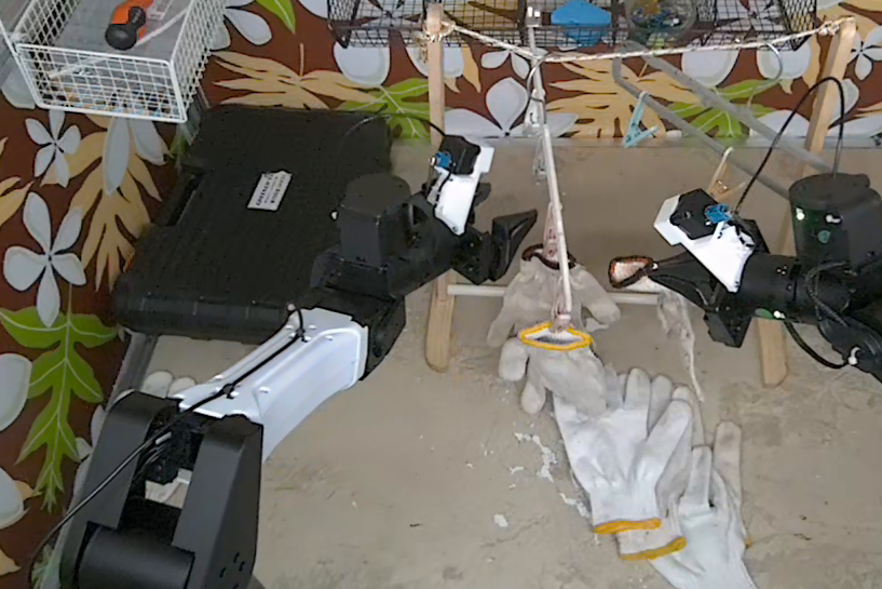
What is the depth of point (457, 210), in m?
0.775
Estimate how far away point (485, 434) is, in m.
0.936
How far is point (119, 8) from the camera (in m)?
0.816
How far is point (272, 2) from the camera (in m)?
1.074
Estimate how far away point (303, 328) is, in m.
0.616
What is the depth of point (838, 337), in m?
0.586
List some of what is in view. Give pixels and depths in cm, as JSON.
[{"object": "black plastic tool case", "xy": [221, 250], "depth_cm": 101.0}, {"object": "white wire basket", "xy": [121, 7], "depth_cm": 81.5}, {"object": "orange black screwdriver", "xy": [130, 21], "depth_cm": 81.2}, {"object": "clear glass jar", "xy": [664, 5], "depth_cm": 99.5}, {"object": "blue object in basket", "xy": [578, 19], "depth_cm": 95.9}]
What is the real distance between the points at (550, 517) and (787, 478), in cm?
27.7
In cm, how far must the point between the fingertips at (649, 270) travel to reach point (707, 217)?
13.7
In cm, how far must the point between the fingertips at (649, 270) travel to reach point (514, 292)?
20.1
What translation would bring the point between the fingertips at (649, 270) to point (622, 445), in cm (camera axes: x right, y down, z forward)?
-1.3, 20.9, 13.8
